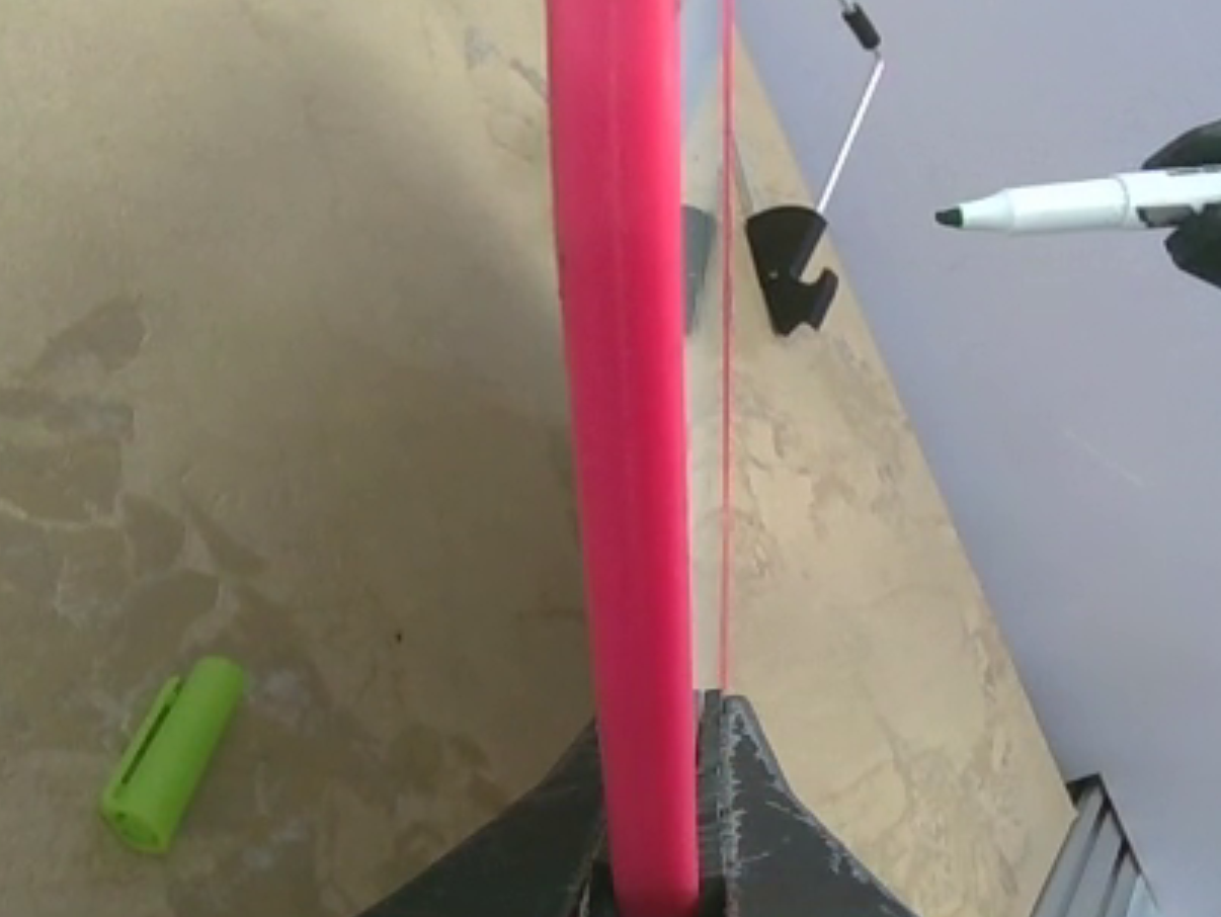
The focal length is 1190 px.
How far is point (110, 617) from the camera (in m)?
0.241
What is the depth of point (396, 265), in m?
0.365
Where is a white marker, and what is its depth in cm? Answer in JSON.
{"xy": [1143, 198], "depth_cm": 20.0}
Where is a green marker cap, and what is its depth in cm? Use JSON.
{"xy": [144, 800], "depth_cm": 22.4}
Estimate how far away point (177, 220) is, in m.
0.296
